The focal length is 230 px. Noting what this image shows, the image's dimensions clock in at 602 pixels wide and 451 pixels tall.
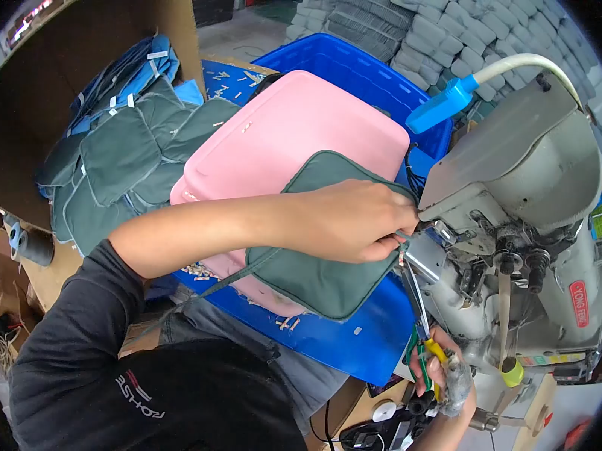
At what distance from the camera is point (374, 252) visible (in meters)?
0.223

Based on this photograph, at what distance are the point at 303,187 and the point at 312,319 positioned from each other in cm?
23.1

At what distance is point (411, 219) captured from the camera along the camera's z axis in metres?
0.200

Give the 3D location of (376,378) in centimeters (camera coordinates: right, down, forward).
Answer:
(14.9, 29.1, 35.5)

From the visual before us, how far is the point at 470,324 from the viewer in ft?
0.905

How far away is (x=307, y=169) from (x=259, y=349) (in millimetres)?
361

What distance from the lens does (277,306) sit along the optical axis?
13.07 inches

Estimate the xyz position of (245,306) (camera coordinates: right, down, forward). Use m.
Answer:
(-0.096, 0.140, 0.374)

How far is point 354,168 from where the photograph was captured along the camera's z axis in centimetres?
31.3

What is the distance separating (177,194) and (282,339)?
290 millimetres

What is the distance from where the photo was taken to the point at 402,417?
20.57 inches

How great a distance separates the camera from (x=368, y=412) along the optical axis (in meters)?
0.548

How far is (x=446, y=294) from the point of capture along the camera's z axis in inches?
10.74

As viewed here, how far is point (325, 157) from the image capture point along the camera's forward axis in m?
0.317

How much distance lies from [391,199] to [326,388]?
18.86 inches

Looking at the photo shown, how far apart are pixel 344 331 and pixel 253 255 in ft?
0.756

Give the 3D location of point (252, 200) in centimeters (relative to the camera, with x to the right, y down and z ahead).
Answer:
(-4.3, -2.3, 20.5)

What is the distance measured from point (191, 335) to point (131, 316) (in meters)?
0.228
